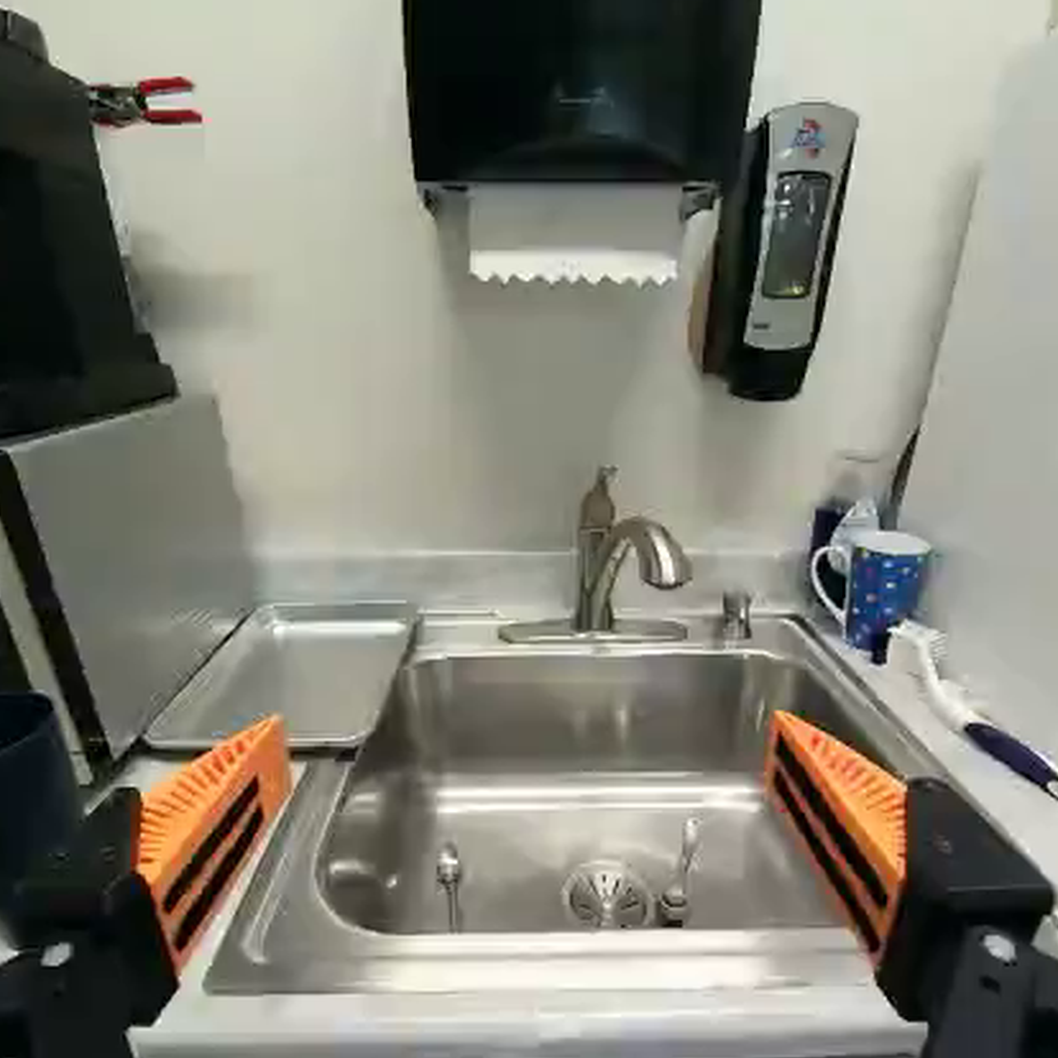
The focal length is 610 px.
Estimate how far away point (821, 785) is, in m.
0.15
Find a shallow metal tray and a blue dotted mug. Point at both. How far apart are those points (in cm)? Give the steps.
Shallow metal tray: at (307, 663), depth ≈ 78.3 cm
Blue dotted mug: at (888, 560), depth ≈ 74.2 cm
Gap across the image ≈ 73.2 cm
Depth gap = 78.3 - 74.2 = 4.1 cm
Total distance = √(gap across the image² + depth gap²) = √(73.2² + 4.1²) = 73.3 cm
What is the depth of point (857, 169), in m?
0.70
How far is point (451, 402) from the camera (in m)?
0.82
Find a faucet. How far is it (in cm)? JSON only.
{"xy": [609, 540], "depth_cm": 73.0}
